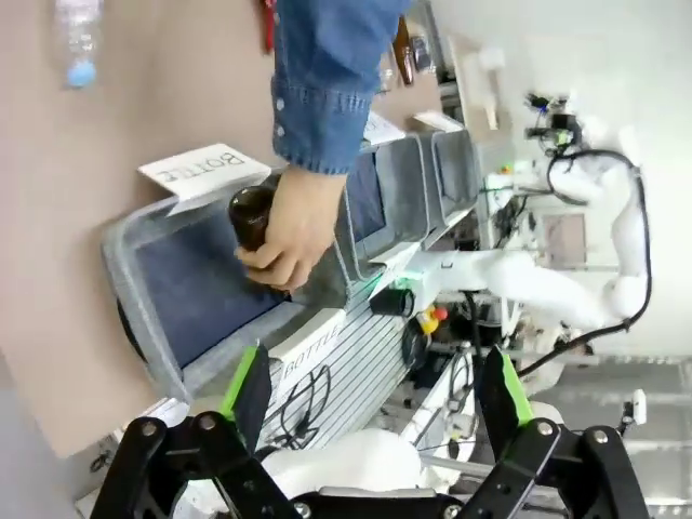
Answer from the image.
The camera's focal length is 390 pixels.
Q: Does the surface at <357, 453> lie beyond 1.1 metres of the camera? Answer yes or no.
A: No.
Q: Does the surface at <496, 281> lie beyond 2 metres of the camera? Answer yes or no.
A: No.
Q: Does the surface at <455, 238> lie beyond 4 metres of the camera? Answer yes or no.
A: No.
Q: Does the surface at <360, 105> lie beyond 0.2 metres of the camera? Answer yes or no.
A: Yes.
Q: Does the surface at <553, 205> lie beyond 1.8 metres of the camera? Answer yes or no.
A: Yes.
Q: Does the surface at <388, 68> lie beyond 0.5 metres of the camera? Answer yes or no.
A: Yes.
